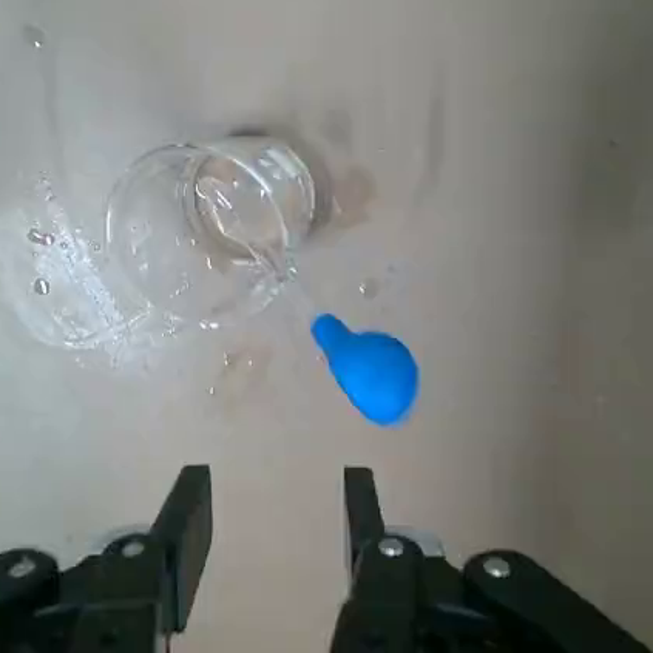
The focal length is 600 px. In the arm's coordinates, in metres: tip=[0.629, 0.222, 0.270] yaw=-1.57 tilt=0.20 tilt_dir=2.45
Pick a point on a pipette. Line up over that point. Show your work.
Pipette: at (366, 371)
Spot straight below the gripper: (328, 337)
Offset right in the picture ~ 0.020 m
Offset up in the picture ~ 0.009 m (measured in the arm's xy plane; from this camera angle, the point appears below the landing spot)
Picture right, in the arm's axes = (cos(yaw), sin(yaw)) = (cos(-1.57), sin(-1.57)) = (0.001, -1.000)
Picture up, in the arm's axes = (-sin(yaw), cos(yaw)) = (1.000, 0.001)
Move = offset right * picture right + offset up * picture up = 0.020 * (0.001, -1.000) + 0.009 * (1.000, 0.001) = (0.009, -0.020) m
Goal = tip + move = (0.629, 0.222) + (0.009, -0.020) = (0.638, 0.202) m
Length of the move = sqrt(0.009**2 + (-0.020)**2) = 0.022 m
Lined up before the move (within 0.02 m)? 0.022 >= 0.02, so no
